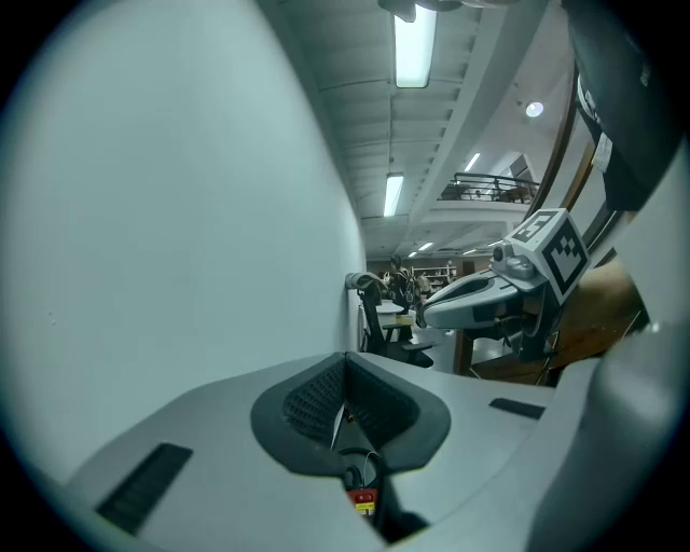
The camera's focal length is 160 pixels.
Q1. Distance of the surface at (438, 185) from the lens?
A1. 75.4 in

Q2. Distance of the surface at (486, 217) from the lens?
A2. 111.1 in

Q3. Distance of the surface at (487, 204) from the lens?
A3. 108.6 in

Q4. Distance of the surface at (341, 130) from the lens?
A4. 52.9 in

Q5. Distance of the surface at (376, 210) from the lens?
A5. 119.0 in

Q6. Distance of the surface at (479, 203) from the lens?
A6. 110.8 in

